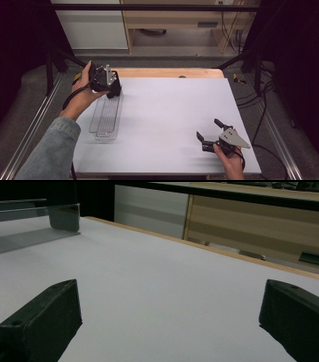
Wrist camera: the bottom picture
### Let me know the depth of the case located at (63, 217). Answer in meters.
0.427m

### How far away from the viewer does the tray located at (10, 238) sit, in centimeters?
34.6cm

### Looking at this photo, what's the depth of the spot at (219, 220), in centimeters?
141.7cm

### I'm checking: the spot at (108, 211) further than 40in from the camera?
yes

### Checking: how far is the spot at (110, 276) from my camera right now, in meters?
0.301m

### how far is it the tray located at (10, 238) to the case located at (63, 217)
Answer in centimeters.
11.9cm

